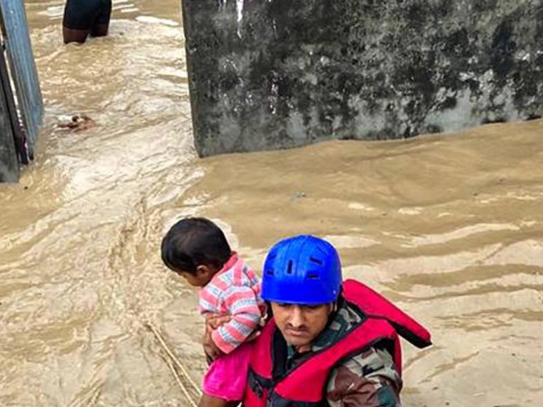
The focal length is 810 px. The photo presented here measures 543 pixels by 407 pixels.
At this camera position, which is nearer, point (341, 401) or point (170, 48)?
point (341, 401)

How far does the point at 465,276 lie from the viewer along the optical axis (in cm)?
387

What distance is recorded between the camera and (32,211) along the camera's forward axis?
4.64 m

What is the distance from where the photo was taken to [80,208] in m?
4.65

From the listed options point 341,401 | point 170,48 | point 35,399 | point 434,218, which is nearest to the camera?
point 341,401

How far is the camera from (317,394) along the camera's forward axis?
2224 millimetres

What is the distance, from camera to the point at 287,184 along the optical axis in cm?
466

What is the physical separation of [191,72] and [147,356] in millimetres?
1855

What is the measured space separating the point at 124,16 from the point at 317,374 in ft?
21.4

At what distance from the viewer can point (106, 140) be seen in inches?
213

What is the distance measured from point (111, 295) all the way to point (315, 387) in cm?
196

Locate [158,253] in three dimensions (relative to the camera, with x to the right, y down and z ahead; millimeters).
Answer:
(-580, 262, 4189)

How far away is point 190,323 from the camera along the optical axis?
371 centimetres

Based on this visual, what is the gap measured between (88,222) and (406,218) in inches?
68.7

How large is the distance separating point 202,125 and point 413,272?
1.69 meters

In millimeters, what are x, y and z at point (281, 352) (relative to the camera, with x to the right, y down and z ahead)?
(28, 433, 2337)

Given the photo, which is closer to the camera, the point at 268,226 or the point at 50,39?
the point at 268,226

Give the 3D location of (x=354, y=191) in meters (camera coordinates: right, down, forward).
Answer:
(0.47, -0.07, 4.55)

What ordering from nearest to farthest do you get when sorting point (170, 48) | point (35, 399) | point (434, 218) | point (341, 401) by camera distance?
point (341, 401), point (35, 399), point (434, 218), point (170, 48)

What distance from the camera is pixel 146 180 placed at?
4.88 metres

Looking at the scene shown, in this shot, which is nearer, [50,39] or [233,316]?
[233,316]

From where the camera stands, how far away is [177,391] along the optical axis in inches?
131

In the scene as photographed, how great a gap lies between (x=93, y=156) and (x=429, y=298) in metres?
2.48
